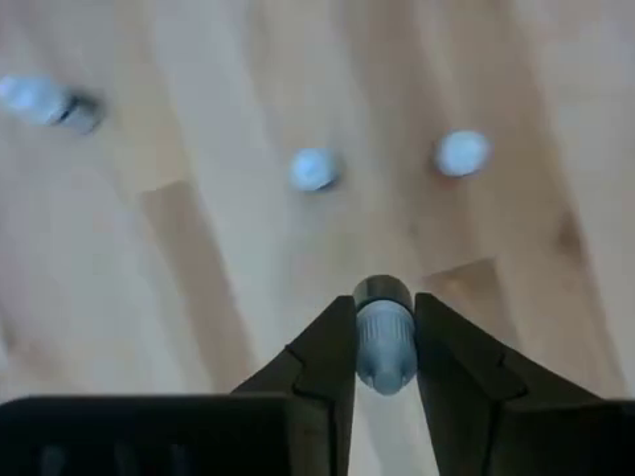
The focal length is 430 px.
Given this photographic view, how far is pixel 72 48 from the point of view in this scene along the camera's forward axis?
225 mm

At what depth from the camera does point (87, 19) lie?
0.732 ft

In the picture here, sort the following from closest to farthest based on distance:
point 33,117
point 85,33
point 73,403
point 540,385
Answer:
point 73,403
point 540,385
point 33,117
point 85,33

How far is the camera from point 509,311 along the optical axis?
0.205 metres

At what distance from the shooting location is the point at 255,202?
217 mm

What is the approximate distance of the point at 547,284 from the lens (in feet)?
0.664

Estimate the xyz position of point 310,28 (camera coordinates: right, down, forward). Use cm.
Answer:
(-0.3, -10.2, 21.0)

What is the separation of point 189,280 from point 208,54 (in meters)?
0.113

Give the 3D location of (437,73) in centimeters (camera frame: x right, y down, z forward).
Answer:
(5.8, -8.0, 20.4)

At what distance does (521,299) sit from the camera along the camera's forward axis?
0.204 meters

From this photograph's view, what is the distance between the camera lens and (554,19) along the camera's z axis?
0.641 feet

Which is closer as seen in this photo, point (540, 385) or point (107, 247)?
point (540, 385)

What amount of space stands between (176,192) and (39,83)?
71mm

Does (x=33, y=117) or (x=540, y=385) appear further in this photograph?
(x=33, y=117)

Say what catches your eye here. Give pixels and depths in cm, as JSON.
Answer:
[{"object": "white-capped food coloring bottle", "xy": [384, 339], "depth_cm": 9.1}]

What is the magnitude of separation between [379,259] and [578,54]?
13.7 cm

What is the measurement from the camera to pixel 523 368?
66 mm

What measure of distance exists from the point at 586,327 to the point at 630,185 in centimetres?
7.2
